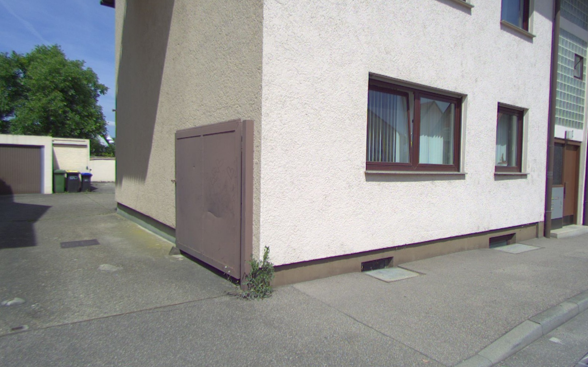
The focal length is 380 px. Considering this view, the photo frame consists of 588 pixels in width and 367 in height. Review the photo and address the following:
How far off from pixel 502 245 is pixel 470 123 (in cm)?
287

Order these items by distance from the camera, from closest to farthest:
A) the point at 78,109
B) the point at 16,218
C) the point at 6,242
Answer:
1. the point at 6,242
2. the point at 16,218
3. the point at 78,109

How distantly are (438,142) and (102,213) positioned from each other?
30.4ft

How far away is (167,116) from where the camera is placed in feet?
22.8

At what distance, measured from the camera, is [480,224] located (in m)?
6.93

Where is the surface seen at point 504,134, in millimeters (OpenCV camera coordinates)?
(4539, -1024, 8149)

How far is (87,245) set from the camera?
21.5ft

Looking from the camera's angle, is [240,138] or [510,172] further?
[510,172]

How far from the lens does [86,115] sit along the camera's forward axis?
34800 mm

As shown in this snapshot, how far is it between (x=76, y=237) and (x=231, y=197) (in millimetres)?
4567

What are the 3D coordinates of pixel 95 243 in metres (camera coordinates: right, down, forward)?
(-3.57, 1.05, 6.70)

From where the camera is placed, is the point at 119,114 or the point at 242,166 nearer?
the point at 242,166

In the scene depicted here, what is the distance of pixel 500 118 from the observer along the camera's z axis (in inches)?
315

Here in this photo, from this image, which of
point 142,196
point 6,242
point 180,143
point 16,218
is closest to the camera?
point 180,143

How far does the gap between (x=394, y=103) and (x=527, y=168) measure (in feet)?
13.5

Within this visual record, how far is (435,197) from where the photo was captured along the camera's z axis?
6104mm

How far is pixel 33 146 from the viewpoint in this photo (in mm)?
16825

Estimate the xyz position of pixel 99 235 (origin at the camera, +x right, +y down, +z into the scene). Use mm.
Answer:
(-3972, 1011, 7600)

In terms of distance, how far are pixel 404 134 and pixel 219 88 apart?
3.04m

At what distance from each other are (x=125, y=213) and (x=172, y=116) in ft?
15.4

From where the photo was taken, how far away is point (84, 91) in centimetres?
3499

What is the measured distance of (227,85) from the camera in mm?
4894

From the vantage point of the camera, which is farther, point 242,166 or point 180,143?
point 180,143
